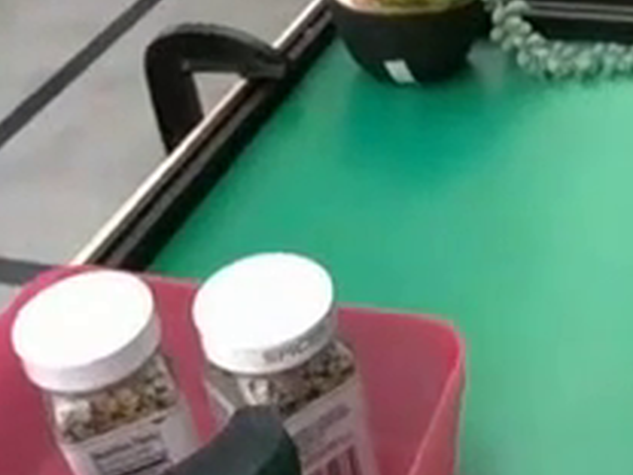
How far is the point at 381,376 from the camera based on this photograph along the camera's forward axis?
395 mm

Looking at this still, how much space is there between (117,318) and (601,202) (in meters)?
0.297

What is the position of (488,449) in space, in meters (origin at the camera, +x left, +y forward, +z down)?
(-0.073, 0.406, 0.089)

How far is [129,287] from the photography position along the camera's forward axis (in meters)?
0.350

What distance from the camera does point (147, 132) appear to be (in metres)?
2.476

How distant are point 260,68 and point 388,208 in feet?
0.514

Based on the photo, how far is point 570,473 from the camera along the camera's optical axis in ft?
1.271

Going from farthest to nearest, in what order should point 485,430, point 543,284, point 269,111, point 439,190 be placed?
point 269,111 > point 439,190 > point 543,284 > point 485,430

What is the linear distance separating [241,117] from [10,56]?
246.1 cm

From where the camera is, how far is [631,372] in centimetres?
42.7

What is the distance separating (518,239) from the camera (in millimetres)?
515

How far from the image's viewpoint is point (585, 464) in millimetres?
390

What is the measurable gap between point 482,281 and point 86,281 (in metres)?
0.213

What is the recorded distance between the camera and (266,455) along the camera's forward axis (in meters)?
0.090

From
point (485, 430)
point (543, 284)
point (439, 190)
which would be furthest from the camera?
point (439, 190)

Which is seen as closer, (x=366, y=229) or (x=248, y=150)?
(x=366, y=229)

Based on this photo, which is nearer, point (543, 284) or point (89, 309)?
point (89, 309)

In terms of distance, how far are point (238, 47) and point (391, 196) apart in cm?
16.3

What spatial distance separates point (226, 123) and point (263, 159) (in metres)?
0.037

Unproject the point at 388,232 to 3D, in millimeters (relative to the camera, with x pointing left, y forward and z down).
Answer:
(-40, 538, -2)

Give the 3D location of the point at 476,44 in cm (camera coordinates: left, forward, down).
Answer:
(-11.5, 69.7, -13.6)

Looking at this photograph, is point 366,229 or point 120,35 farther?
point 120,35

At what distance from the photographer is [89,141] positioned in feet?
8.118
